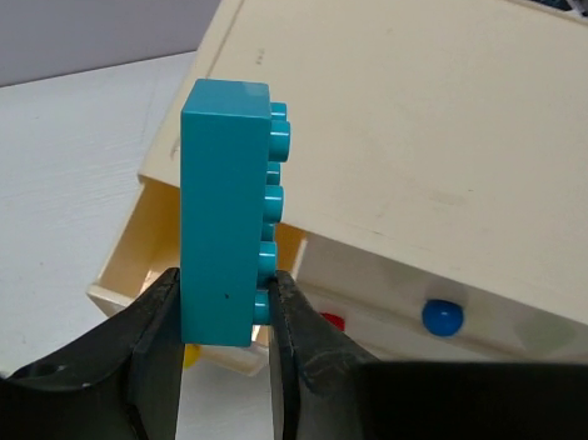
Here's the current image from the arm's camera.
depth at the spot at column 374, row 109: 23 cm
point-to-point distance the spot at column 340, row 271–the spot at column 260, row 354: 6 cm
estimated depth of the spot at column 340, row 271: 24 cm
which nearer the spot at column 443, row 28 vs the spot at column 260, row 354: The spot at column 260, row 354
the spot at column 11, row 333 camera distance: 38 cm
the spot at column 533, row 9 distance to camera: 27 cm
